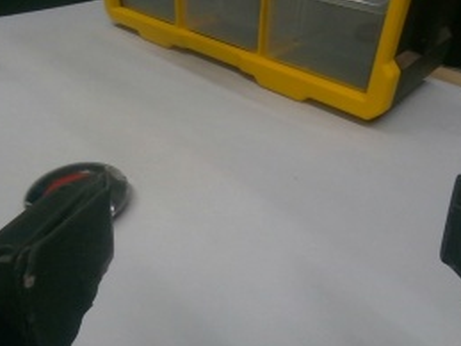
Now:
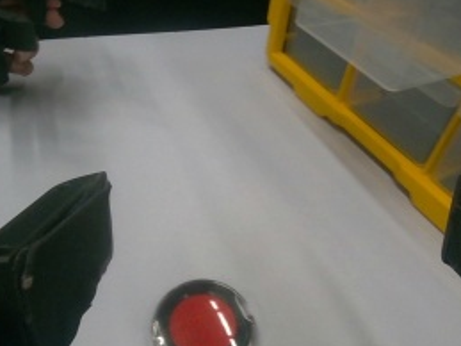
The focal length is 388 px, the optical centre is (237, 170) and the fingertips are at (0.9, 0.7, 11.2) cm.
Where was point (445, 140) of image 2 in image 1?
[264, 16]
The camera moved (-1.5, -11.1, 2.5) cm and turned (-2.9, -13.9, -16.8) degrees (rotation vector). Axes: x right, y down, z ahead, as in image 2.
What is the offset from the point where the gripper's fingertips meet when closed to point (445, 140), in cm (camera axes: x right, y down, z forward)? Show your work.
Match in image 1: (264, 16)
Lens distortion: small
Without the rotation = (264, 16) rotated by (2.9, 13.9, 16.8) degrees = (414, 13)
Disparity in y = 13 - 140 = -127 px
Pixels from centre = 13 - 170 = -157 px
Depth = (focal length * move down - pixels from centre * move ahead) / disparity = (388 * (-11.1) - (-157) * 2.5) / (-127) = (-4306.8 - (-392.5)) / (-127) = -3914.3 / (-127) = 30.8 cm
Right of the camera ≈ 16.6 cm
Down from the camera ≈ -2.5 cm
Offset = (right, down, depth) - fingertips = (16.6, -2.5, 30.8) - (0.9, 0.7, 11.2) = (15.7, -3.2, 19.6) cm
Between the fingers? no
